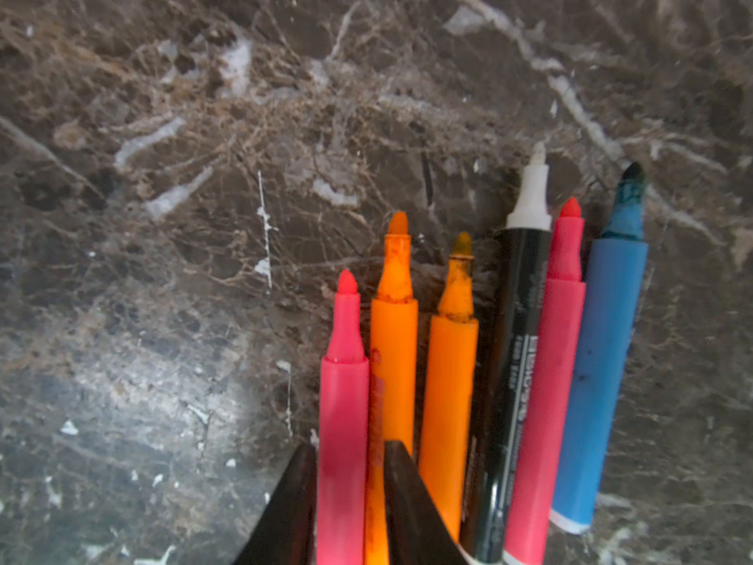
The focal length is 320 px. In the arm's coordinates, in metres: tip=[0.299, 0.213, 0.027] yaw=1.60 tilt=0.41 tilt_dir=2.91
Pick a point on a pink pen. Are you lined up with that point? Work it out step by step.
Pink pen: pixel (341, 391)
Going straight down, the gripper lands at: (350, 460)
Gap right in the picture ≈ -0.002 m
Gap up in the picture ≈ 0.020 m
Picture right, in the arm's axes = (cos(yaw), sin(yaw)) = (cos(1.60), sin(1.60)) = (-0.029, 1.000)
Picture up, in the arm's axes = (-sin(yaw), cos(yaw)) = (-1.000, -0.029)
Move = gap right × picture right + gap up × picture up = -0.002 × (-0.029, 1.000) + 0.020 × (-1.000, -0.029) = (-0.020, -0.003) m
Goal = tip + move = (0.299, 0.213) + (-0.020, -0.003) = (0.279, 0.210) m
Distance to move = √((-0.020)² + (-0.003)²) = 0.02022 m
Lined up (within 0.02 m)? 0.02022 ≥ 0.02, so no
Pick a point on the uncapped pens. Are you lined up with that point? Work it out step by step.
Uncapped pens: pixel (510, 367)
Going straight down, the gripper lands at: (350, 460)
Gap right in the picture ≈ 0.052 m
Gap up in the picture ≈ 0.024 m
Picture right, in the arm's axes = (cos(yaw), sin(yaw)) = (cos(1.60), sin(1.60)) = (-0.029, 1.000)
Picture up, in the arm's axes = (-sin(yaw), cos(yaw)) = (-1.000, -0.029)
Move = gap right × picture right + gap up × picture up = 0.052 × (-0.029, 1.000) + 0.024 × (-1.000, -0.029) = (-0.026, 0.051) m
Goal = tip + move = (0.299, 0.213) + (-0.026, 0.051) = (0.273, 0.264) m
Distance to move = √((-0.026)² + 0.051²) = 0.057 m
Lined up (within 0.02 m)? 0.057 ≥ 0.02, so no
